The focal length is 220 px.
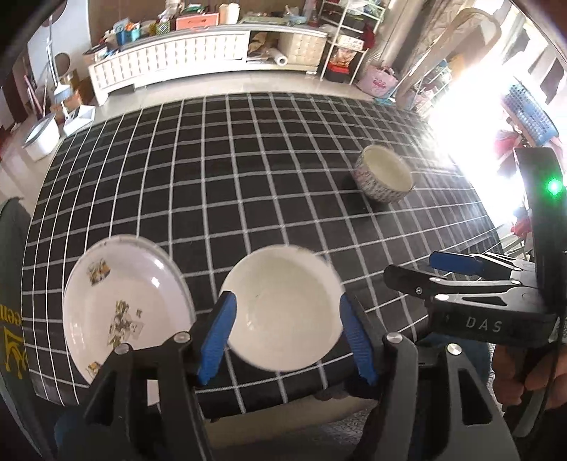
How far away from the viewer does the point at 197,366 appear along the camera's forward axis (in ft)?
0.214

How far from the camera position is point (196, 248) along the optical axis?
0.844ft

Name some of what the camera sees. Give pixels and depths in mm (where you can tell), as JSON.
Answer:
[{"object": "patterned deep bowl", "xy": [385, 174], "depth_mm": 348}, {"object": "white cabinet", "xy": [170, 60]}, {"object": "table", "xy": [248, 177], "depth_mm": 317}]

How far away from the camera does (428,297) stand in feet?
0.364

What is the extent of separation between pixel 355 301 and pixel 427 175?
481 millimetres

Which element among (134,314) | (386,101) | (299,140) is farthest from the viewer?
(386,101)

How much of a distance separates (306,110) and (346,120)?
9.8 centimetres

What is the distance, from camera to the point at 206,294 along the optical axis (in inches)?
9.31

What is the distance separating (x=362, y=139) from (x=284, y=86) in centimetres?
118.8

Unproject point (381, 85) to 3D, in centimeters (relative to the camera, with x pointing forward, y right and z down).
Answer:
(135.3, 78.4, -125.8)

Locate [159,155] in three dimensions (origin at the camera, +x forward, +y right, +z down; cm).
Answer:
(30.5, -21.7, -14.0)

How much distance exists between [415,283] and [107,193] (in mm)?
411

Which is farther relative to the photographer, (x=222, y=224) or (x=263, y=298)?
(x=222, y=224)

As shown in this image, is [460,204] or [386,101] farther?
[386,101]

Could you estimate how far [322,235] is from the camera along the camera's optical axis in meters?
0.300

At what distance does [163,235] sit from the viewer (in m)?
0.254

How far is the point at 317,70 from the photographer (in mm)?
1371

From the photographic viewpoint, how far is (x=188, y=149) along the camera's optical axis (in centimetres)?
32.1
